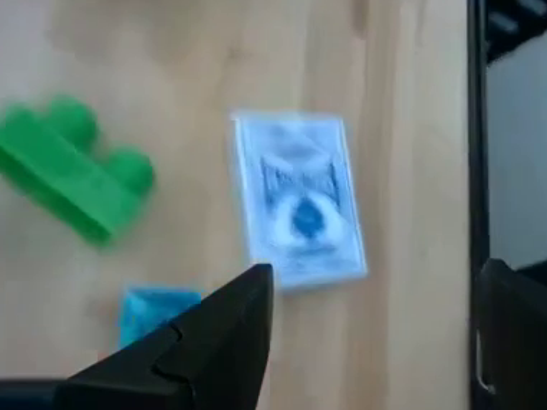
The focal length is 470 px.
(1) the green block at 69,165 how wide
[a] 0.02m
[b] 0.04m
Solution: b
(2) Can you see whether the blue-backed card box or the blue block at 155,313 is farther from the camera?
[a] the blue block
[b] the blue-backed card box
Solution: b
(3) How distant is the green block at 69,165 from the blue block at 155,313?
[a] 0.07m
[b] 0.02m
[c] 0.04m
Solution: a
